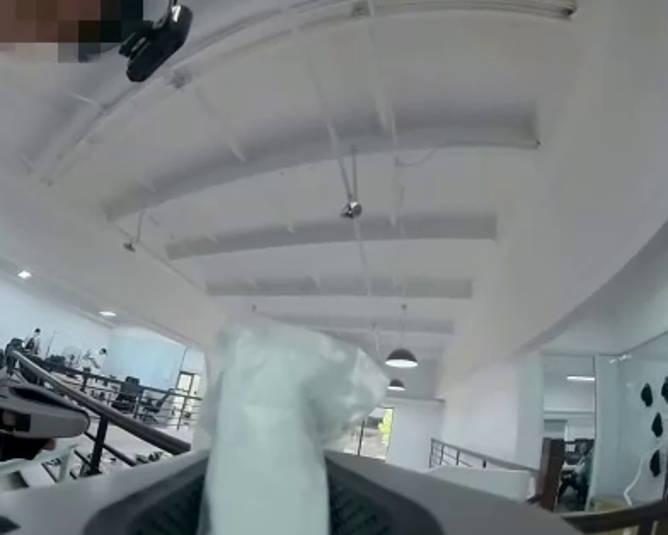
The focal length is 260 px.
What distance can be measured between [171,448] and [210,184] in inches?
108.07

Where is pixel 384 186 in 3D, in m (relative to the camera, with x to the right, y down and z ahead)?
(0.595, -0.942, 3.080)

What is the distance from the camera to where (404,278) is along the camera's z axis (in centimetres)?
469.2

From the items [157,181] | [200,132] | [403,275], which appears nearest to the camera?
[200,132]

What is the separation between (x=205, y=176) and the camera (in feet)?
9.23

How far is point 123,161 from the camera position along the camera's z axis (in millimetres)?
2491

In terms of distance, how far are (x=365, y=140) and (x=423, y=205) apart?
47.66 inches

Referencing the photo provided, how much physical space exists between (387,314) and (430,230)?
8.852 ft

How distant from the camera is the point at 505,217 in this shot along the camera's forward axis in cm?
311.0

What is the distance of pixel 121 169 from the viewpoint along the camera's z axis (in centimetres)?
259.1

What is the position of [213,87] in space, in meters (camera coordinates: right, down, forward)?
(-0.968, -1.661, 1.979)

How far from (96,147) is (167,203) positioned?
116.9cm

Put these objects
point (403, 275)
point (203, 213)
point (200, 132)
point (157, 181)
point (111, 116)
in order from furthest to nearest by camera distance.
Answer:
point (403, 275) → point (203, 213) → point (157, 181) → point (200, 132) → point (111, 116)

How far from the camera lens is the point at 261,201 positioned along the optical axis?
3.40m

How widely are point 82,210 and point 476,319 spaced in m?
6.81

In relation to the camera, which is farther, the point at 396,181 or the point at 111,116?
the point at 396,181

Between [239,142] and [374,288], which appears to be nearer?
[239,142]

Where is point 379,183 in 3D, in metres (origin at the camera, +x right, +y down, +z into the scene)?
(0.529, -0.966, 3.029)

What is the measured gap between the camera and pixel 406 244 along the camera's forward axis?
152.55 inches

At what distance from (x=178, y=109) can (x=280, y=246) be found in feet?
7.66

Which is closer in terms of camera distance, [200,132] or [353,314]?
[200,132]

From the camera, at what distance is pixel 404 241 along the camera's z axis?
3678mm

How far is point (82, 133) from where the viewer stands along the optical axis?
1.83 m
